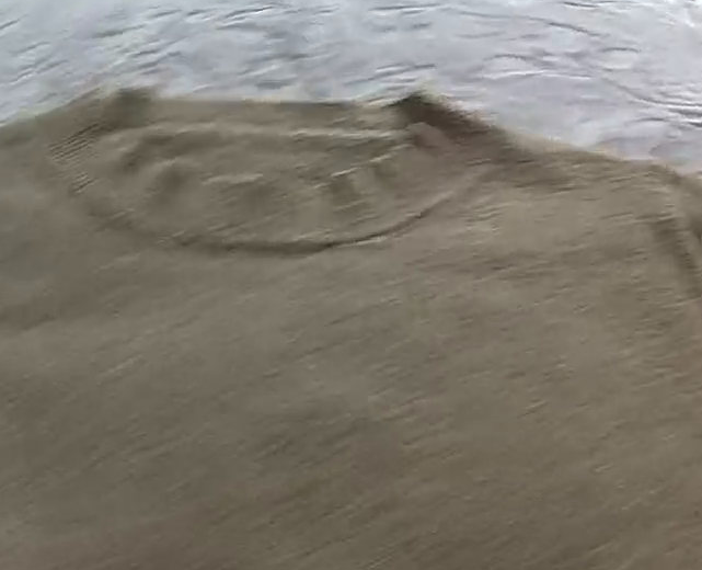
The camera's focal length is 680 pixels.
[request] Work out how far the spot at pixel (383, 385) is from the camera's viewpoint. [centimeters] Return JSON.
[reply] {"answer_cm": 17.5}
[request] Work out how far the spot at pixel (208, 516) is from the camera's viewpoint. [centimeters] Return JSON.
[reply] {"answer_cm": 14.7}
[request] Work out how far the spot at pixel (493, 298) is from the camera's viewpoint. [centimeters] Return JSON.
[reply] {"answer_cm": 19.7}
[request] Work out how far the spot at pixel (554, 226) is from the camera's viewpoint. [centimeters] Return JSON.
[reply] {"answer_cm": 22.0}
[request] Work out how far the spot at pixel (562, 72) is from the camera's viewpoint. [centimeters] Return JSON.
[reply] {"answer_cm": 28.5}
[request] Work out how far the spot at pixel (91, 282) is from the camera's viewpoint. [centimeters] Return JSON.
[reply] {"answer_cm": 19.4}
